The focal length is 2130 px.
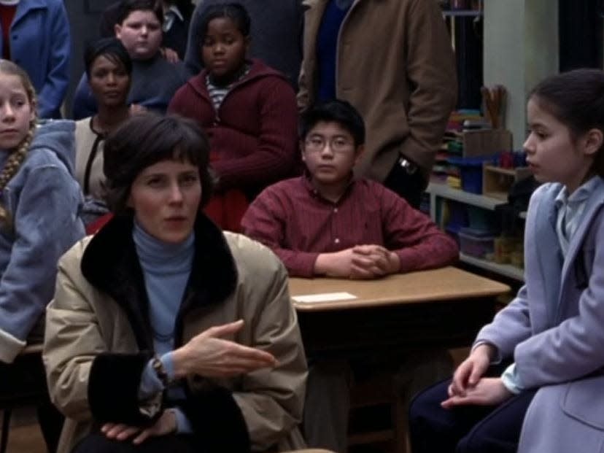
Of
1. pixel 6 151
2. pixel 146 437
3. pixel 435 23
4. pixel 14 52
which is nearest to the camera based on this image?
pixel 146 437

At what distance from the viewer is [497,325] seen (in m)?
4.74

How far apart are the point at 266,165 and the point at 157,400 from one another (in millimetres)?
2852

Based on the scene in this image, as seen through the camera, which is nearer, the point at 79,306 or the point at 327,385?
the point at 79,306

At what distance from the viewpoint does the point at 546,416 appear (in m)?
4.22

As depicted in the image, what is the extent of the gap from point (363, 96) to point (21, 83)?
2.04 metres

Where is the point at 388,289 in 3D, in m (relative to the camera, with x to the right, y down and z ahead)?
(0.23, 0.17, 5.66)

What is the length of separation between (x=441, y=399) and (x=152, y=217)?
0.77 metres

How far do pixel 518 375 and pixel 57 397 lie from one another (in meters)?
0.96

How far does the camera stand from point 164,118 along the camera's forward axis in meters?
4.36

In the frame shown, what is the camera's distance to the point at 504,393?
175 inches

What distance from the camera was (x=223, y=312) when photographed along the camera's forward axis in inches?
170

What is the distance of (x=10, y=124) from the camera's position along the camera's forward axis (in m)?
5.09

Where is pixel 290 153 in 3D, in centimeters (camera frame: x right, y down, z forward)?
(-4, -24, 701)

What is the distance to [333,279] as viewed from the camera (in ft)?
19.3

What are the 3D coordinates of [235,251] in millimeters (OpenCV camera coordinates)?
(-137, 51, 4414)

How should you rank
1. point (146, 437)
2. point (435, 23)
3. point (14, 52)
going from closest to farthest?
point (146, 437) → point (435, 23) → point (14, 52)

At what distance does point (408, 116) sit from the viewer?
22.5 feet

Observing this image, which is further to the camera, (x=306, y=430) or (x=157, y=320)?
(x=306, y=430)

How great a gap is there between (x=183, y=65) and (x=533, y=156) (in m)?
3.63

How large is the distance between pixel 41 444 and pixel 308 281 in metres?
1.50

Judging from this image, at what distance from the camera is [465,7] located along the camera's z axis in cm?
1022
